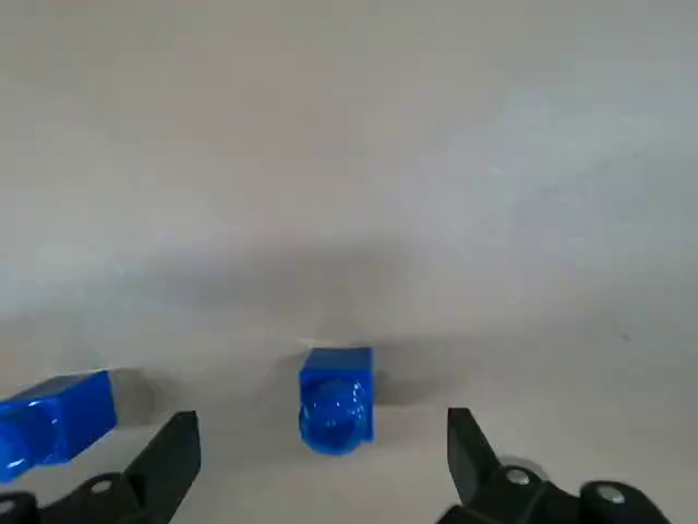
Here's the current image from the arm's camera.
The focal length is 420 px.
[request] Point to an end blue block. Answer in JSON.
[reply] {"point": [336, 396]}
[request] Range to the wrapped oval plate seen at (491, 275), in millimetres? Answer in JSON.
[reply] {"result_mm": null}
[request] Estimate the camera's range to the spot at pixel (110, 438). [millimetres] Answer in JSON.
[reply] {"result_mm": 231}
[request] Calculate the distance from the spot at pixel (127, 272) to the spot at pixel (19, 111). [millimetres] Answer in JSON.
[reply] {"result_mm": 102}
